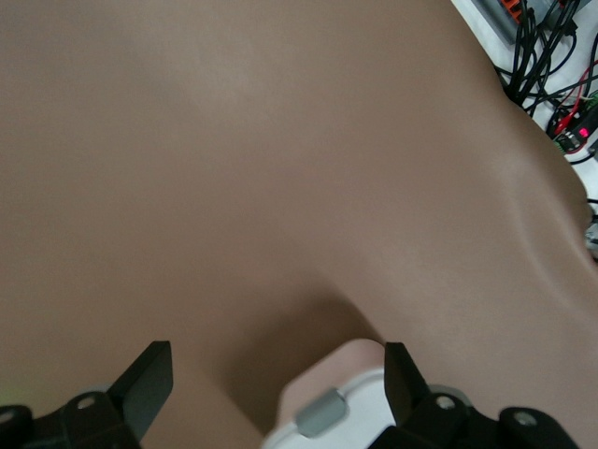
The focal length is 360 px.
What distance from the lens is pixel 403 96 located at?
1.664 feet

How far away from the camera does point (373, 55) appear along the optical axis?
1.629ft

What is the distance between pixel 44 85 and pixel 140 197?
194mm

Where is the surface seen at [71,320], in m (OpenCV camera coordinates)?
(-0.347, 0.138, 0.540)

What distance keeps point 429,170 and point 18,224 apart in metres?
0.599

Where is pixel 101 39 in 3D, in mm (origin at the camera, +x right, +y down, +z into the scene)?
(-268, -252, 480)

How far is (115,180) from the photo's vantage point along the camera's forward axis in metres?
0.510

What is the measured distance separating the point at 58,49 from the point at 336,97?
38.0cm

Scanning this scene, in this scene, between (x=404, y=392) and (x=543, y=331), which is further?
(x=543, y=331)

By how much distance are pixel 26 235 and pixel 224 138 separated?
1.050ft

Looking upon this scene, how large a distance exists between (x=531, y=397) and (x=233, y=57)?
70.4cm

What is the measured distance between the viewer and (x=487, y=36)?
0.540 meters

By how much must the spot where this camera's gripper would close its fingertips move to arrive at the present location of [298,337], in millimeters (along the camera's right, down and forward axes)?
(5, 104, 391)

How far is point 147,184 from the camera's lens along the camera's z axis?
0.513 m

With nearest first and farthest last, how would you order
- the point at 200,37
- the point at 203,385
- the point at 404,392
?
1. the point at 404,392
2. the point at 200,37
3. the point at 203,385

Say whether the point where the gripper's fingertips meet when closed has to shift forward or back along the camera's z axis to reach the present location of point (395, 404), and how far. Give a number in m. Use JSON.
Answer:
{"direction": "back", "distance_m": 0.031}

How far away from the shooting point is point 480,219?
54.1 centimetres

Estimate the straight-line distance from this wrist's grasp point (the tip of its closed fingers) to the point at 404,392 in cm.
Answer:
6.3

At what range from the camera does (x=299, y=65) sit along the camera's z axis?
1.621 feet

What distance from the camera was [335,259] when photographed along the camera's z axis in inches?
21.23

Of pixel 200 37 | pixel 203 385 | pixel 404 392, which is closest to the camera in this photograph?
pixel 404 392

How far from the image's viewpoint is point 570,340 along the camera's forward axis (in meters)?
0.579

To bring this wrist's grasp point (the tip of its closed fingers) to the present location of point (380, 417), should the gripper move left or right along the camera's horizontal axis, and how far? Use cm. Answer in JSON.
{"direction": "right", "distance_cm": 10.4}

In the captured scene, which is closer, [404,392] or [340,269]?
[404,392]

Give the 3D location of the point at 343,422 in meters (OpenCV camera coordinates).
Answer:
(0.047, 0.218, 0.405)

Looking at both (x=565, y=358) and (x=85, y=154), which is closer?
(x=85, y=154)

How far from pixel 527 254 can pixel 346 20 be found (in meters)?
0.441
